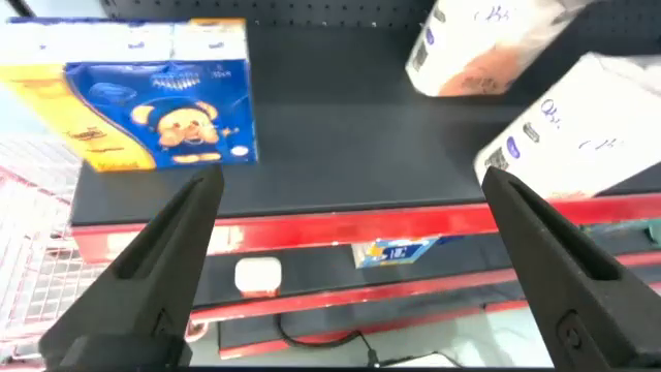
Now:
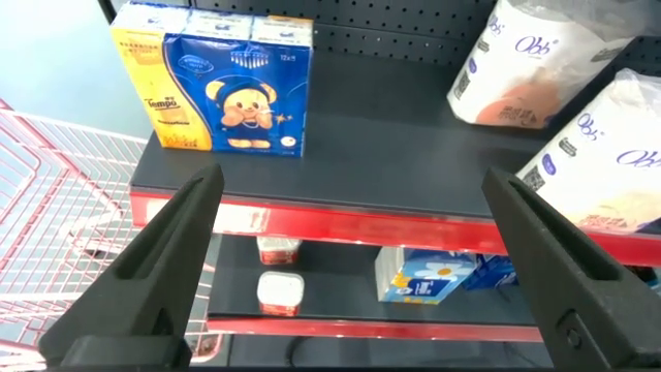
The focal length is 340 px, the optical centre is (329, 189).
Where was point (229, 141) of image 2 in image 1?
[174, 158]
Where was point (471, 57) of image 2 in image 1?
[427, 26]
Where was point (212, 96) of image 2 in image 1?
[142, 120]
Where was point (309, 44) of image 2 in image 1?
[244, 55]
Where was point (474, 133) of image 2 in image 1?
[437, 107]
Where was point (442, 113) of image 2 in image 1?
[401, 86]
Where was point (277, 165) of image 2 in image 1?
[233, 175]
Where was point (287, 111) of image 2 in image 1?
[232, 124]
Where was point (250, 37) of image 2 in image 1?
[172, 55]
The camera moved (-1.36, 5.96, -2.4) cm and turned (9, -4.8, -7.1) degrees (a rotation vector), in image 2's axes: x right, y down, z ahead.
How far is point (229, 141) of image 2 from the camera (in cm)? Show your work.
In image 1: (174, 158)
Lens distortion: small
Corrected for the turn = (174, 158) rotated by (-9, 4.8, 7.1) degrees = (210, 195)
Shift in y = 195 - 141 = 54 px
Pixels from centre = 195 - 189 = 6 px
Depth = (focal length * move down - pixels from centre * move ahead) / shift = (340 * 5.96 - 6 * (-2.4)) / 54 = (2026.4 - (-14.4)) / 54 = 2040.8 / 54 = 37.8 cm
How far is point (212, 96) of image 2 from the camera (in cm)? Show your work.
In image 1: (142, 120)
Lens distortion: small
Corrected for the turn = (142, 120) rotated by (-9, 4.8, 7.1) degrees = (187, 156)
Shift in y = 156 - 96 = 60 px
Pixels from centre = 156 - 189 = -33 px
Depth = (focal length * move down - pixels from centre * move ahead) / shift = (340 * 5.96 - (-33) * (-2.4)) / 60 = (2026.4 - 79.2) / 60 = 1947.2 / 60 = 32.5 cm
